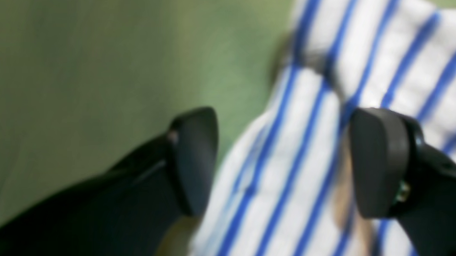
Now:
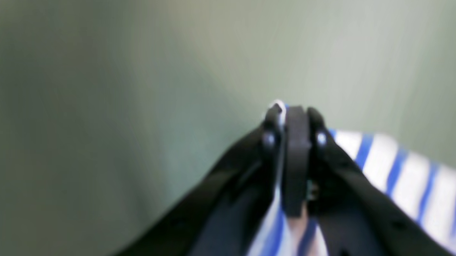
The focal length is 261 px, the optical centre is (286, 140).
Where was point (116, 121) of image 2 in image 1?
[140, 70]
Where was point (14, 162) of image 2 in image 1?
[36, 108]
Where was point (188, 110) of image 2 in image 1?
[216, 61]
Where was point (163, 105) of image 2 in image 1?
[189, 55]
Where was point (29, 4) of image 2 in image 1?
out of view
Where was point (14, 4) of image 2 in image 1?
out of view
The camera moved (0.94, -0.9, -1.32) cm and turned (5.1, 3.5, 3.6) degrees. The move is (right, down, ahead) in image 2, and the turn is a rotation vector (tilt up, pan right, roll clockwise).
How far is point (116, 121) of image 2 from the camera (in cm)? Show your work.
In image 1: (140, 70)
Lens distortion: small
With the camera's turn undone = (140, 70) rotated by (-5.1, -3.5, -3.6) degrees = (118, 102)
Shift in y = 102 - 121 = -19 px
Pixels from centre = 102 - 140 = -38 px
Depth = (focal length * move down - pixels from centre * move ahead) / shift = (261 * (-0.9) - (-38) * (-1.32)) / (-19) = (-234.9 - 50.16) / (-19) = -285.06 / (-19) = 15.0 cm
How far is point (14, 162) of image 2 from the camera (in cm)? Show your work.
In image 1: (36, 108)
Lens distortion: too large to triangulate
Depth ≈ 14.8 cm
